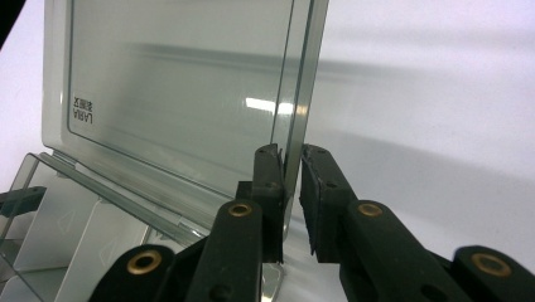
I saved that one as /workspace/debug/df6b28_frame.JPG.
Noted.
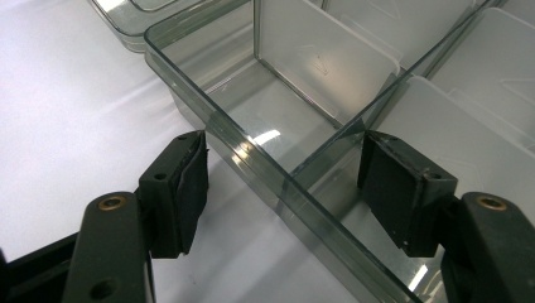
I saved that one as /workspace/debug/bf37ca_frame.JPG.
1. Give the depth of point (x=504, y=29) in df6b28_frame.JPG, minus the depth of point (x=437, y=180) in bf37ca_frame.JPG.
0.060 metres
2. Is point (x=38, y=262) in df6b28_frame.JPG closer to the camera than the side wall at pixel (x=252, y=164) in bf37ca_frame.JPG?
no
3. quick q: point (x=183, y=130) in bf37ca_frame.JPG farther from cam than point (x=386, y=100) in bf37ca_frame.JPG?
yes
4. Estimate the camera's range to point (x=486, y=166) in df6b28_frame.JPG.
approx. 0.112 metres
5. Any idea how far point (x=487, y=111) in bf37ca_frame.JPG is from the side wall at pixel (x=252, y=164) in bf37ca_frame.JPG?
approx. 0.109 metres
